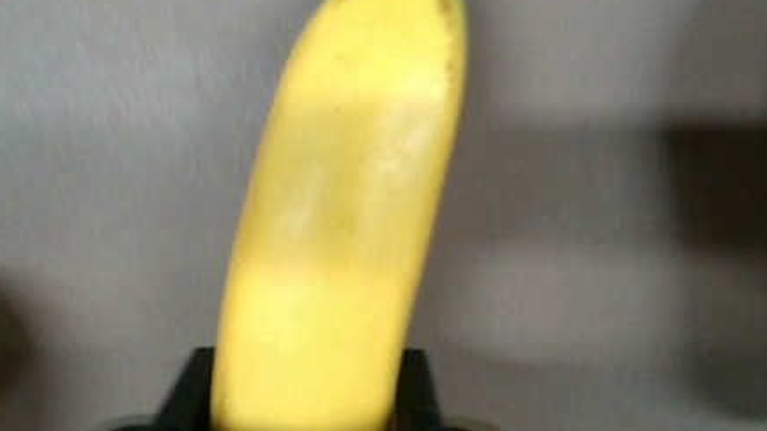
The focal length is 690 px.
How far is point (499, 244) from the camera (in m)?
0.166
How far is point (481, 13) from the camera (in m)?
0.164
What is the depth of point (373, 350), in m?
0.121
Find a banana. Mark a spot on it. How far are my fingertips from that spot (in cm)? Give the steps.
Where the fingertips would meet: pixel (307, 411), depth: about 16.4 cm
Banana: pixel (357, 136), depth: about 11.5 cm
Forward = object depth - fingertip depth = 11.5 - 16.4 = -4.9 cm
Right of the fingertips: about 1.2 cm
Down from the fingertips: about -6.5 cm
Total distance = sqrt(forward^2 + right^2 + down^2) = sqrt((-4.9)^2 + 1.2^2 + (-6.5)^2) = 8.2 cm
